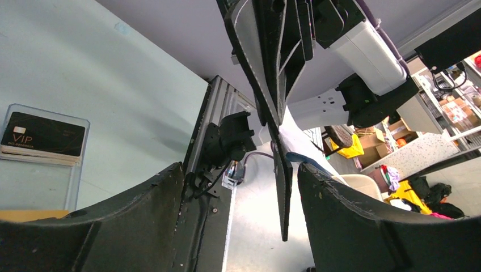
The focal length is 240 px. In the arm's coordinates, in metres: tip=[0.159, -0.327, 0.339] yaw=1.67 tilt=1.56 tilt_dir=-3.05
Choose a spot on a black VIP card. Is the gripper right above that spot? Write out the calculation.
Black VIP card: pixel (34, 132)
Where the gripper would land: (90, 263)
Error right in the image ≈ -0.135 m
Error up in the image ≈ 0.136 m
Image right, in the arm's axes = (cos(yaw), sin(yaw)) = (cos(1.67), sin(1.67)) = (-0.099, 0.995)
Image up, in the arm's axes = (-sin(yaw), cos(yaw)) = (-0.995, -0.099)
Move = error right × image right + error up × image up = -0.135 × (-0.099, 0.995) + 0.136 × (-0.995, -0.099) = (-0.122, -0.148) m
Target = tip + move = (0.159, -0.327) + (-0.122, -0.148) = (0.037, -0.475) m
Distance to move = √((-0.122)² + (-0.148)²) = 0.192 m
Lined up (within 0.02 m)? 0.192 ≥ 0.02, so no
